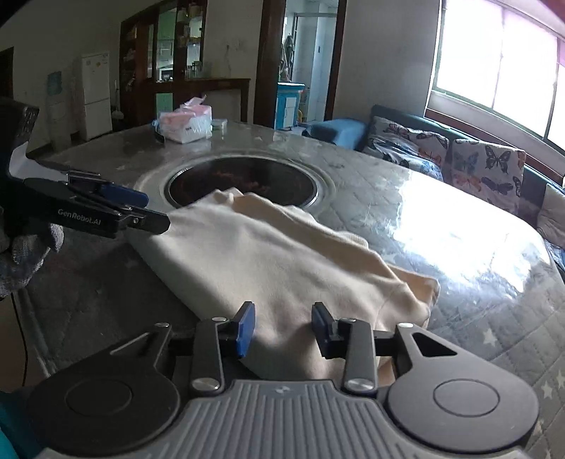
* **the surface at <179, 247>/the surface at <113, 353> closer to camera:** surface at <113, 353>
* **point-to-point distance the surface at <113, 353>–the surface at <507, 266> (cm):** 45.0
* **the surface at <507, 266> vs the surface at <214, 96> nearer camera:** surface at <507, 266>
* **further back: the surface at <142, 297> or the surface at <135, 79>:** surface at <135, 79>
* **the surface at <354, 53> depth (from camera) (cm):** 172.0
* **spatial distance the surface at <179, 247> to the surface at <214, 96> (cm):** 283.9
